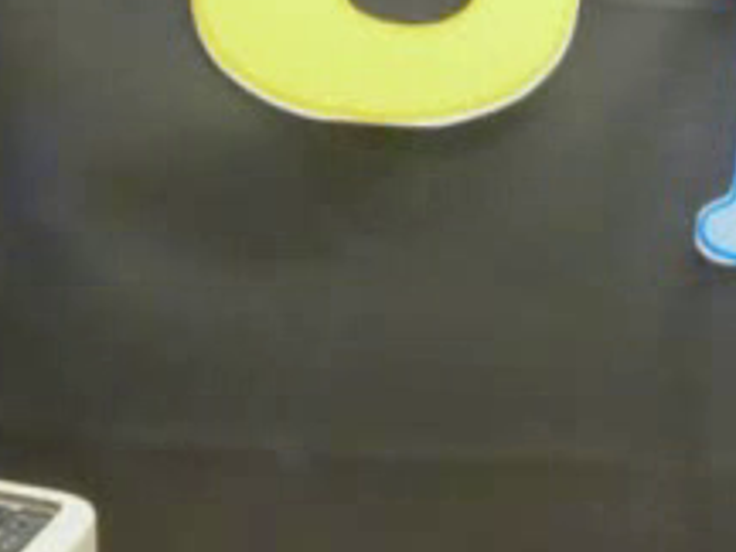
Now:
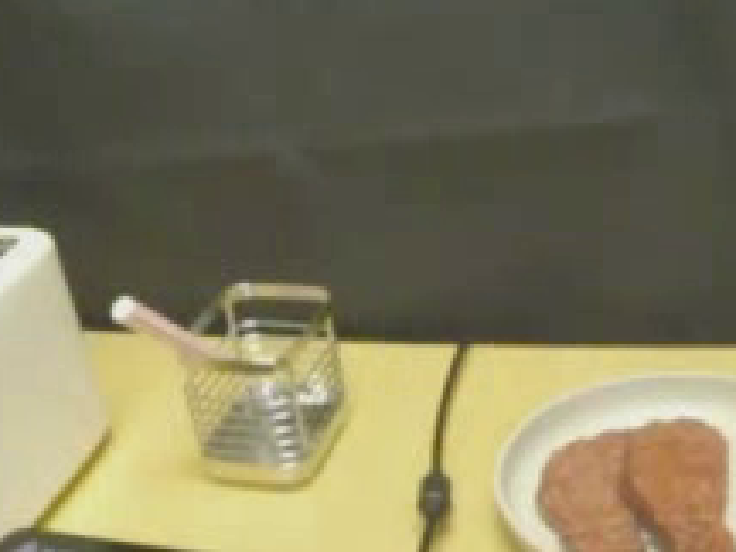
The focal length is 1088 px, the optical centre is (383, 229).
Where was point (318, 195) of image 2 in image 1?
[307, 492]
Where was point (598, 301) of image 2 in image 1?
out of view
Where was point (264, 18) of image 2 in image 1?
[295, 320]
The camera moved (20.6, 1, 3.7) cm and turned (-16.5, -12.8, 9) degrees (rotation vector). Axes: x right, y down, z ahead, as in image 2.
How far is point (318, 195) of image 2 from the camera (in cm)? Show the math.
Same point in image 1: (307, 492)
Lens distortion: too large to triangulate
Depth by eye ≈ 85.7 cm
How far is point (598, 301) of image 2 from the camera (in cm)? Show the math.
Same point in image 1: out of view, so can't triangulate
Depth by eye ≈ 83.8 cm
